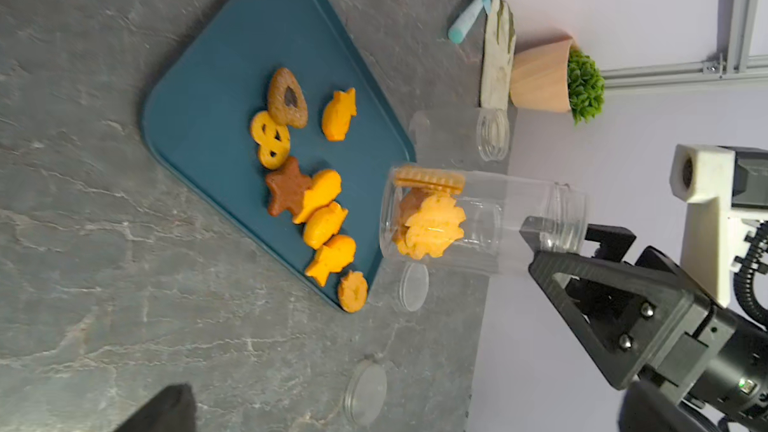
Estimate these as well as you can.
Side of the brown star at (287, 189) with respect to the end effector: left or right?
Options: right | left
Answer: left
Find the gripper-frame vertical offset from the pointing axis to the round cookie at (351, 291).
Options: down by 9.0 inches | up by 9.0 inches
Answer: down by 9.0 inches
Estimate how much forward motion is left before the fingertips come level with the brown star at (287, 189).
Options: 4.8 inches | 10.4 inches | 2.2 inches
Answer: 10.4 inches
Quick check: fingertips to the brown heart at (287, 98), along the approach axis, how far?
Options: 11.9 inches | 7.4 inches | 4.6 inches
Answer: 11.9 inches
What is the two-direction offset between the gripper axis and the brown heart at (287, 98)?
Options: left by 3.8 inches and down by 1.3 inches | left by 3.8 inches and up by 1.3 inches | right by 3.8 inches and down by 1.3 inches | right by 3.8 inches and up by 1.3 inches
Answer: left by 3.8 inches and down by 1.3 inches
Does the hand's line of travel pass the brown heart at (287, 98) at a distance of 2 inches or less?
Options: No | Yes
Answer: No
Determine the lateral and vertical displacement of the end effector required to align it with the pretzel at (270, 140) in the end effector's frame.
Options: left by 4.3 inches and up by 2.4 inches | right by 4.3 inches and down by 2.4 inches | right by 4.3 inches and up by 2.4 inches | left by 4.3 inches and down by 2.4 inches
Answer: left by 4.3 inches and down by 2.4 inches
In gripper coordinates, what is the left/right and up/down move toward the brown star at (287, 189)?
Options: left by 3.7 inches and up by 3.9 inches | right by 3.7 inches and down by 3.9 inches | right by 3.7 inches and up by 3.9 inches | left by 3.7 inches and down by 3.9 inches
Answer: left by 3.7 inches and down by 3.9 inches
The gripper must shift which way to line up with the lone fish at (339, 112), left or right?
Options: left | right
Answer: left
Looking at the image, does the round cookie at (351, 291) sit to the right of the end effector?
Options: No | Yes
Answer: No
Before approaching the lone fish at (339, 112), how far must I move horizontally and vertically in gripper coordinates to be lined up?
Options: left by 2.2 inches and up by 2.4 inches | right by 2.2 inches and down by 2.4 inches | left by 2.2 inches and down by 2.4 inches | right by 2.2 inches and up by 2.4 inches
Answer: left by 2.2 inches and down by 2.4 inches
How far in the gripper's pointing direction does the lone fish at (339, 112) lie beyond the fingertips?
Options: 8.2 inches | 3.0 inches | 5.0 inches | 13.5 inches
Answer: 13.5 inches
